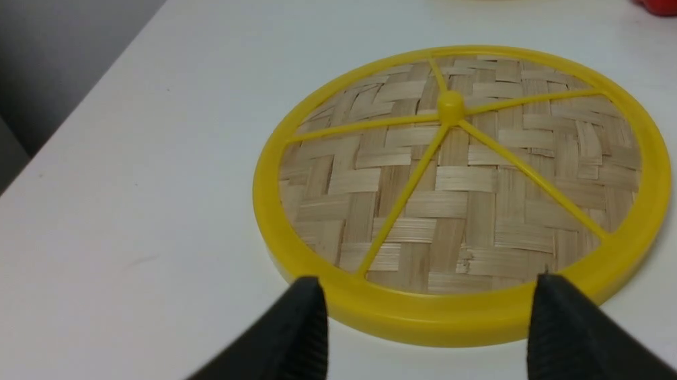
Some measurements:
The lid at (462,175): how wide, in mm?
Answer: 202
